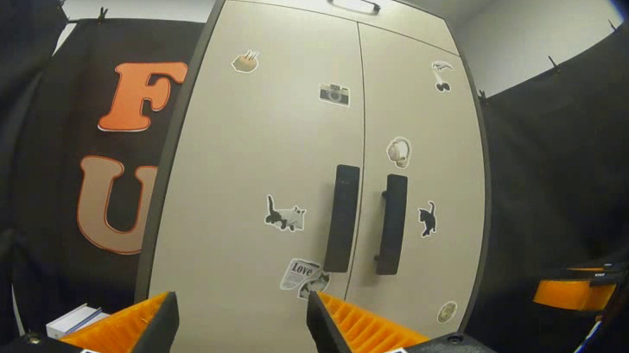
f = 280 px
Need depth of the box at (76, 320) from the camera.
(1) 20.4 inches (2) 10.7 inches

2

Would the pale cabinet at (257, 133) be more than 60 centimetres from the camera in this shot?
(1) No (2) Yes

1

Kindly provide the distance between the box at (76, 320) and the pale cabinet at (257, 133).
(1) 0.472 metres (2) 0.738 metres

1

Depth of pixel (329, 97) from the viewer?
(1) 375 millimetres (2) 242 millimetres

1

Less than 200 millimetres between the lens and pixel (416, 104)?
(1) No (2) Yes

1

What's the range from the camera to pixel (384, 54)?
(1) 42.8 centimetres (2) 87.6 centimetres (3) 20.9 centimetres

1

